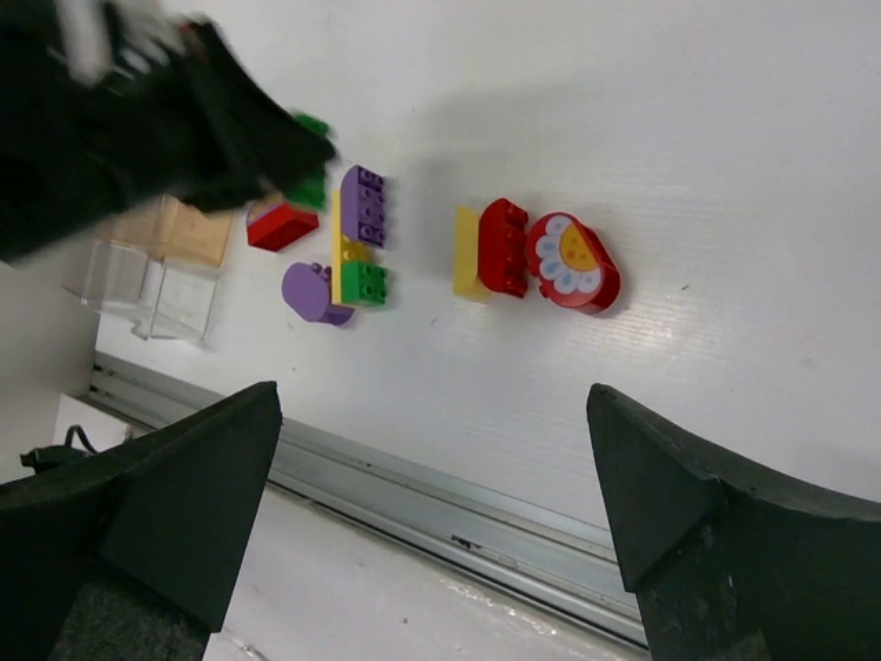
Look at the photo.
[request] is the gripper right of the purple brick at (362,214)?
[reply] Yes.
[request] Considering the green brick at (362,278) and the yellow brick at (470,288), which is farther from the gripper's fingertip position?
[reply] The green brick.
